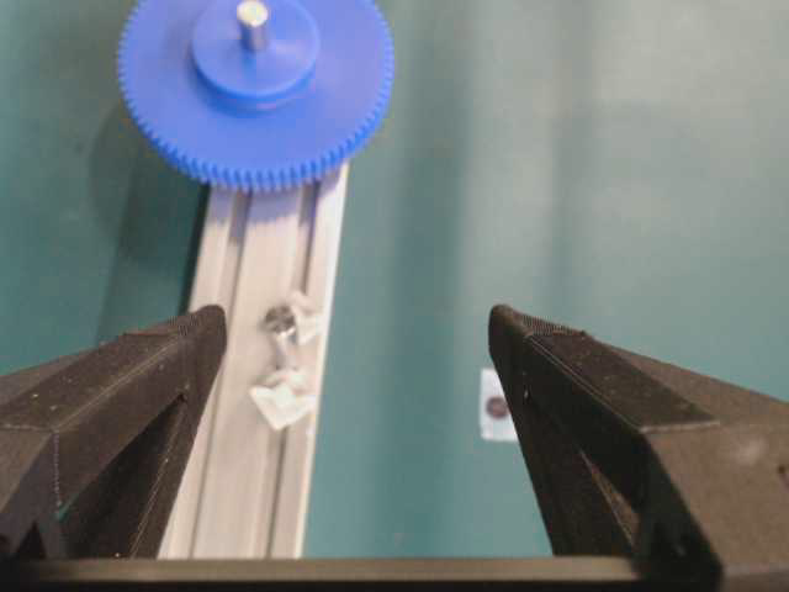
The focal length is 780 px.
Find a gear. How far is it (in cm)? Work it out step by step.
Position in the image: (266, 120)
Endpoints: (123, 95), (390, 95)
Span in the image = 390 - 123 = 267 px
Physical span: about 11.5 cm
Depth = focal length * physical span / span in the image = 780 * 11.5 / 267 = 33.6 cm
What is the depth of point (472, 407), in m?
0.357
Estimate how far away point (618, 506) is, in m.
0.126
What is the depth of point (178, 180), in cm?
38.6
